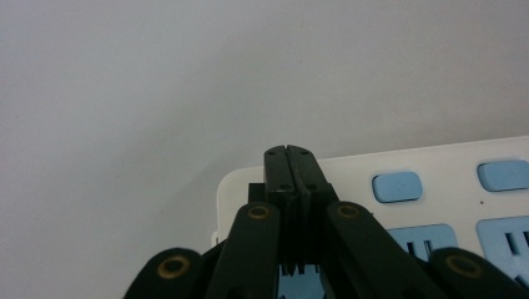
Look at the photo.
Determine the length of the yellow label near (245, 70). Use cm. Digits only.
Can't see any yellow label
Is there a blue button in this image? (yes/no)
Yes
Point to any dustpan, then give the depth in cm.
Not in view
